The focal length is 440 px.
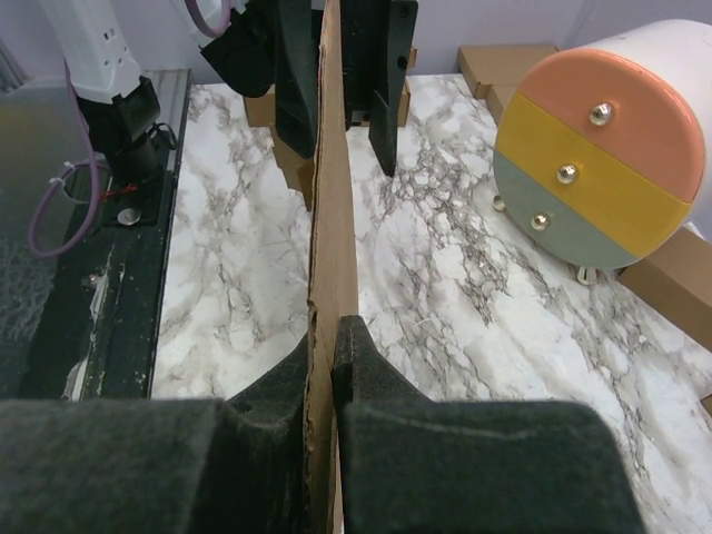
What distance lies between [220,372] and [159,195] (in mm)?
288

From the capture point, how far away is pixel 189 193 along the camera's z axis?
626 mm

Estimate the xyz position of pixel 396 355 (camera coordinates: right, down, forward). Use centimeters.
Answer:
(4.3, 9.6, 48.9)

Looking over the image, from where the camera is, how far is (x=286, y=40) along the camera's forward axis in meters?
0.283

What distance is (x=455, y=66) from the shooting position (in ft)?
2.920

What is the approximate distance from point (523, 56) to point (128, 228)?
2.531 feet

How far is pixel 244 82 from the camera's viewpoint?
1.340ft

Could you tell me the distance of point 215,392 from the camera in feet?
1.491

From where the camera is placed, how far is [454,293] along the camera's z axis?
1.780 feet

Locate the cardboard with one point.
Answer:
[332,223]

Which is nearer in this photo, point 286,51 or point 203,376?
point 286,51

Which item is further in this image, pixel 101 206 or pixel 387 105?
pixel 101 206

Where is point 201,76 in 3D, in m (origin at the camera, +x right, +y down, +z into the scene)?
(-0.299, -0.369, 0.831)

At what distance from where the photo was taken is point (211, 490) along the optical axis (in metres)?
0.031

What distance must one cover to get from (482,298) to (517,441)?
527 millimetres

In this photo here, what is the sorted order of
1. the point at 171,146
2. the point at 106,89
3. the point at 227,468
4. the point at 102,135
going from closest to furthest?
the point at 227,468, the point at 106,89, the point at 102,135, the point at 171,146

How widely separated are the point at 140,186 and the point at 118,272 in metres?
0.144

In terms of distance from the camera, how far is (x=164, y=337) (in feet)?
1.602
